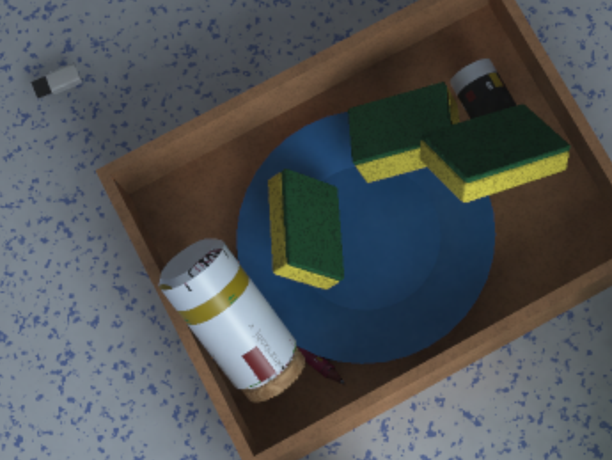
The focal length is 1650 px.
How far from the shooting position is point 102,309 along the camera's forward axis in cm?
153.0

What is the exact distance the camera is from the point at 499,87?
4.883 feet

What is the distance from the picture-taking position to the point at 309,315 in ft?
4.894

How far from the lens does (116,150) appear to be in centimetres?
156.2

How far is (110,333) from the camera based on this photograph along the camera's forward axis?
1.524 metres

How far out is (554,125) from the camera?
151.4 cm

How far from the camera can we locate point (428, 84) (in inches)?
60.53

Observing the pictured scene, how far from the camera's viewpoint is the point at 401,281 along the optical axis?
1.495 meters

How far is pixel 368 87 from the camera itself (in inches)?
60.77
